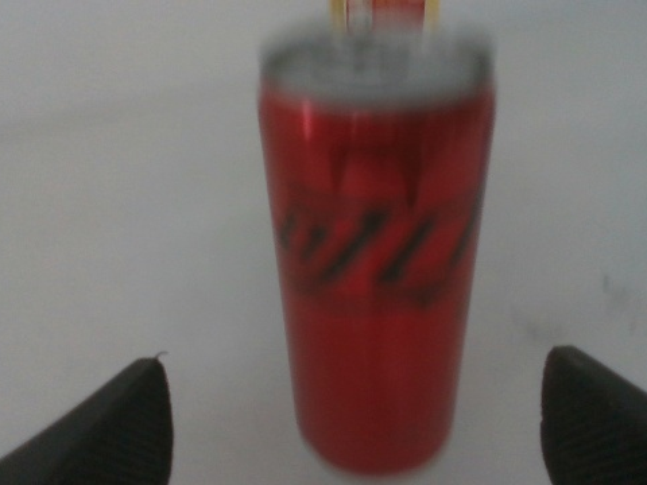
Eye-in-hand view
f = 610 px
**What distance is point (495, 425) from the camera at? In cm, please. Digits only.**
23.1

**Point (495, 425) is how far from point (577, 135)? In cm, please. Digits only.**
26.1

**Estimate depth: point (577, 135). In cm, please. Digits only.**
41.9

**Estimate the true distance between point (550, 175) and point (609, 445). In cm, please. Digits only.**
31.1

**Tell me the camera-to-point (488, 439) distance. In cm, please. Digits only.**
22.5

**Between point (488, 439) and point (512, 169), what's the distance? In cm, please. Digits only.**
21.1

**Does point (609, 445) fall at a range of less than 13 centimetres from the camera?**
yes

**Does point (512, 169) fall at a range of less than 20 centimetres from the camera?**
no

